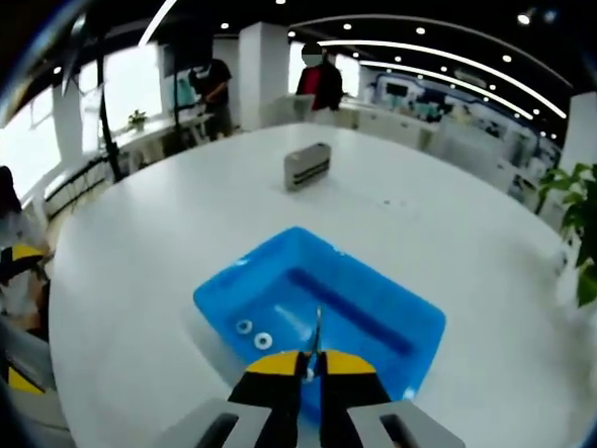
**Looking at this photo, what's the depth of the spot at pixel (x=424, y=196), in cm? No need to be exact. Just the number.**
41

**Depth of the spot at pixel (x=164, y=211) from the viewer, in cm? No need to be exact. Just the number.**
35

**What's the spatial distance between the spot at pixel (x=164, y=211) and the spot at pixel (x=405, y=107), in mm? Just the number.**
5478

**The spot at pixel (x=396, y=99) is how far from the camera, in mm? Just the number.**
4186

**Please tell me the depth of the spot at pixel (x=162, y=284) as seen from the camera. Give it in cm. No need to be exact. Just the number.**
22

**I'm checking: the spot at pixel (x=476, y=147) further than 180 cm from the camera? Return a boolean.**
false

